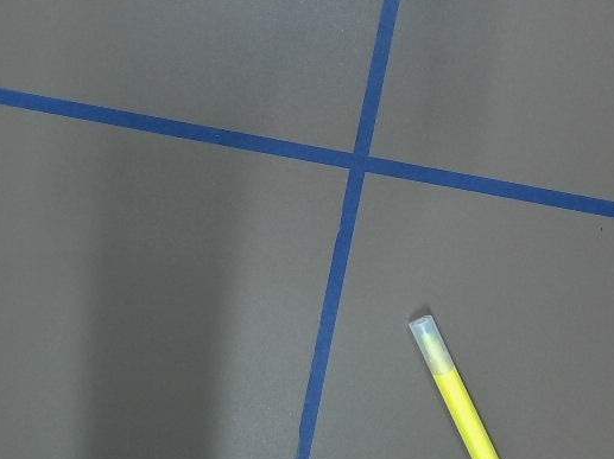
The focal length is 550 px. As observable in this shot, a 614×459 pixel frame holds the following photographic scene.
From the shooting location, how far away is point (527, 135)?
35.7 centimetres

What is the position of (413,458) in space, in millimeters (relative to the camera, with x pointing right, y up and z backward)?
(70, -151, -363)

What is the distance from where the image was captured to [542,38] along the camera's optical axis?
354mm

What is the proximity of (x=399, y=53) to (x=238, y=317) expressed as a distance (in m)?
0.198

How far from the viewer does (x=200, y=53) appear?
13.66 inches

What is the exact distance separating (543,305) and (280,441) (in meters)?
0.193

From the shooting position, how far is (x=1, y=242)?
347 mm

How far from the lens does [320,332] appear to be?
35.7 centimetres

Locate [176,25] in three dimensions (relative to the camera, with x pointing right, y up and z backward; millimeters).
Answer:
(-83, 130, -346)

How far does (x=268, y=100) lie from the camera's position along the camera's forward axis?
350 mm

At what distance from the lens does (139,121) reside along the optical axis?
0.347 meters

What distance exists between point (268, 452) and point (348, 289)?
0.394 ft

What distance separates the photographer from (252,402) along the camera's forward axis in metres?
0.358

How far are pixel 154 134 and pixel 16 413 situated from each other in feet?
0.677

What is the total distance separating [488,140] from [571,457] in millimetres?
216

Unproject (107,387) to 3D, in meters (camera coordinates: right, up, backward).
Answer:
(-0.131, -0.104, -0.354)

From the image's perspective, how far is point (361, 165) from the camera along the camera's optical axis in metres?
0.353

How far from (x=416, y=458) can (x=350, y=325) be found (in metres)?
0.099
